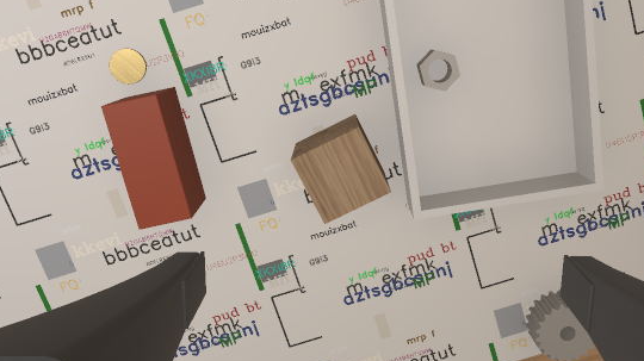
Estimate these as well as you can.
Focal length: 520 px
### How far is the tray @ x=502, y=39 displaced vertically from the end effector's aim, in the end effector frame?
Up by 5.1 cm.

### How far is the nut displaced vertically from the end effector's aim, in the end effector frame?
Up by 2.5 cm.

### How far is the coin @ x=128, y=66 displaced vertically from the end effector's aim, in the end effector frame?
Up by 3.3 cm.

